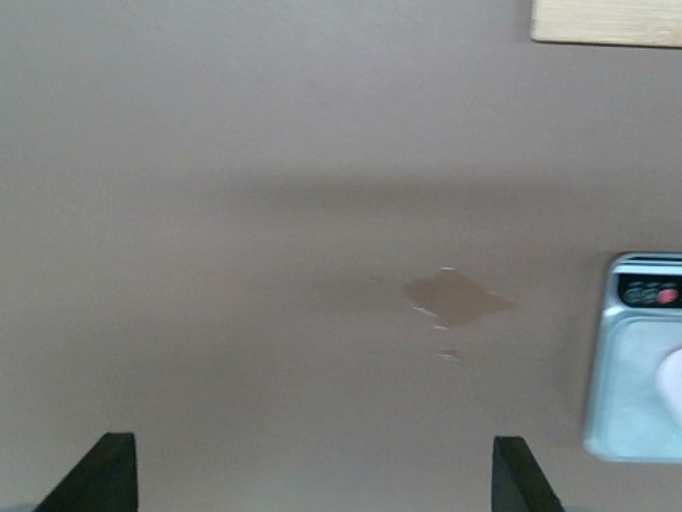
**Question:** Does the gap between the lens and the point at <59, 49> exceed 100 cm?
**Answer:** nope

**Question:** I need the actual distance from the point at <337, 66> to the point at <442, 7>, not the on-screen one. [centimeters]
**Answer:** About 9.9 cm, straight-line.

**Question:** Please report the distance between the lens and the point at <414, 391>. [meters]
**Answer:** That's 0.587 m.

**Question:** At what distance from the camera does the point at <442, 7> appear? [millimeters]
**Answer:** Around 480 mm.

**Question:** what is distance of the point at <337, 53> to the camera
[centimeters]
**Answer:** The point at <337, 53> sits about 49.3 cm away.

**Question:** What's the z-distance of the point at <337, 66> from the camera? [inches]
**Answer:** Close to 19.5 in.

